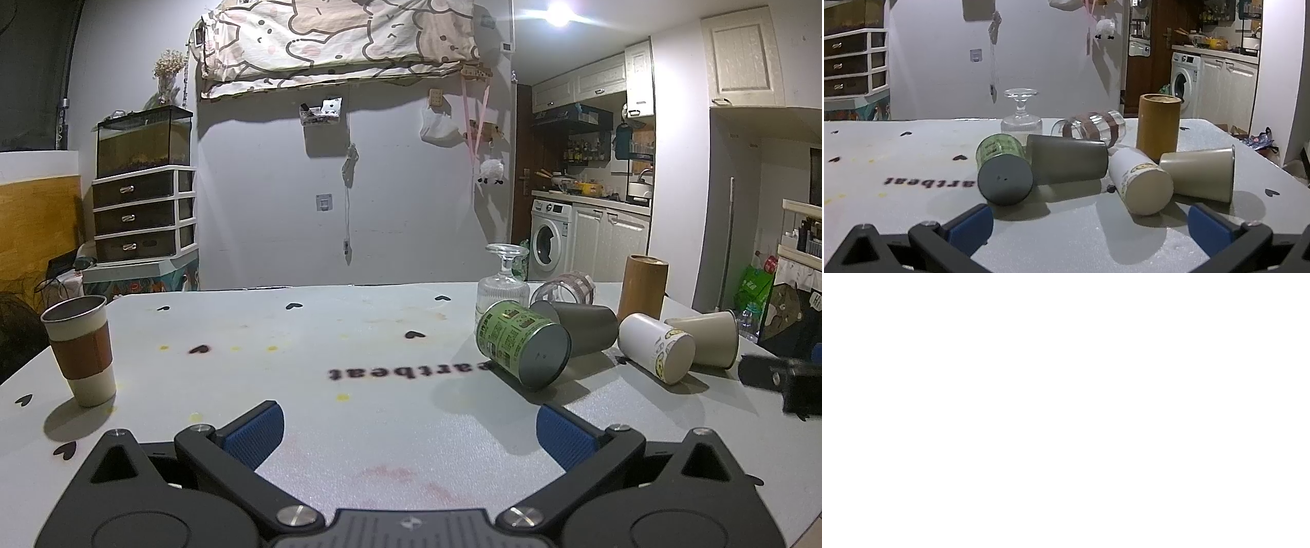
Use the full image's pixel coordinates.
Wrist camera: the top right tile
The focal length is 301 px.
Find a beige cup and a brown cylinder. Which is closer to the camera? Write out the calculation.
Beige cup: at (1201, 172), depth ≈ 36.3 cm
Brown cylinder: at (1158, 125), depth ≈ 44.6 cm
Depths: 36.3 < 44.6
Answer: beige cup
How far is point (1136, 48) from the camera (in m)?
3.263
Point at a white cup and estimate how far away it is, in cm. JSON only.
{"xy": [1141, 180], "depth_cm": 33.4}
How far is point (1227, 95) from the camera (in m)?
2.170
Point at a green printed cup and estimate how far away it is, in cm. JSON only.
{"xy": [1003, 169], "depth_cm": 34.5}
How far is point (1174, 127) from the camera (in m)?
0.451
